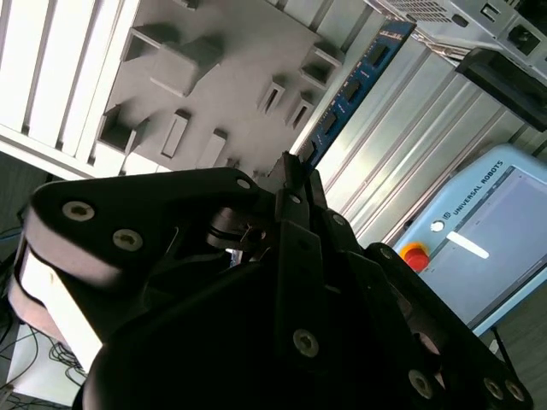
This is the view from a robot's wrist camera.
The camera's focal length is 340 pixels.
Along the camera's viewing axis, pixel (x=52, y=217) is 0.071 m out.
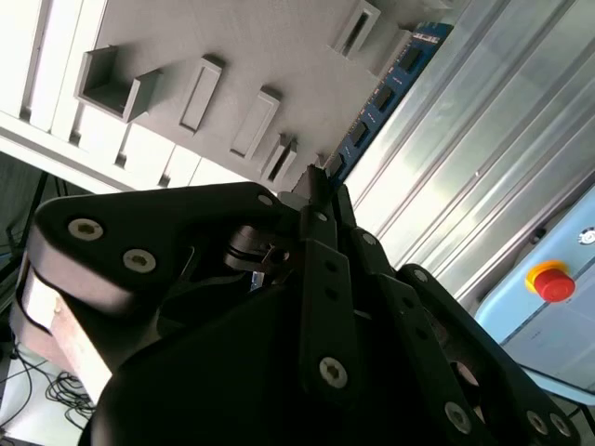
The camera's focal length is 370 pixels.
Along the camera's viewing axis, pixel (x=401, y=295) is 0.100 m out.
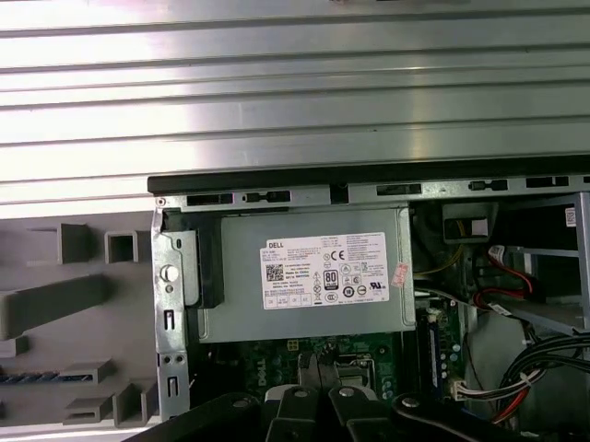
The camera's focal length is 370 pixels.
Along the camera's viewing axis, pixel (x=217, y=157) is 0.382 m out.
